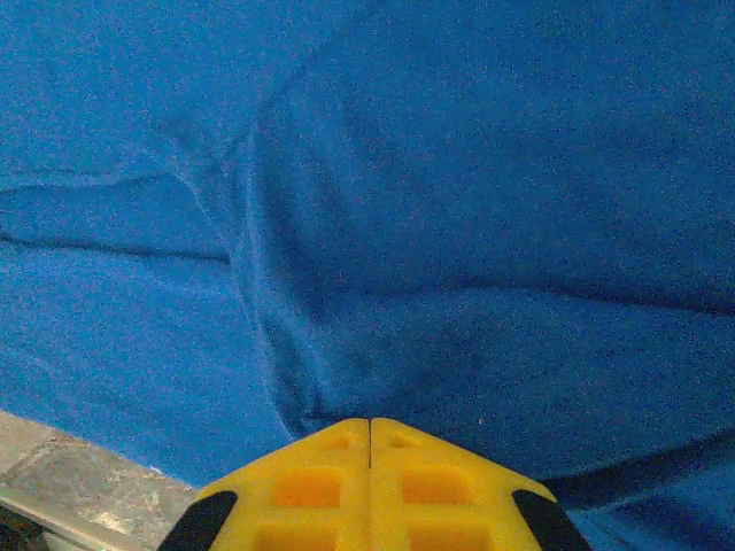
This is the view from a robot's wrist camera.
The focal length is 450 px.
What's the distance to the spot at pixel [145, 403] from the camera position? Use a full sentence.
From where the picture was taken, the spot at pixel [145, 403] is about 0.211m away.
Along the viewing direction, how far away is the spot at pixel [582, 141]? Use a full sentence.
The distance between the lens and the spot at pixel [582, 141] is 0.095m.
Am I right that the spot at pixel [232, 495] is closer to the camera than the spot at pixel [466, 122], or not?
yes
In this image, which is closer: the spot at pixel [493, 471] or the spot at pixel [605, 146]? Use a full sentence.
Between the spot at pixel [493, 471] and the spot at pixel [605, 146], the one closer to the camera is the spot at pixel [493, 471].
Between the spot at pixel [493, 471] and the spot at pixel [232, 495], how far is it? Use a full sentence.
distance from the spot at pixel [232, 495] to the spot at pixel [493, 471] is roughly 0.039m
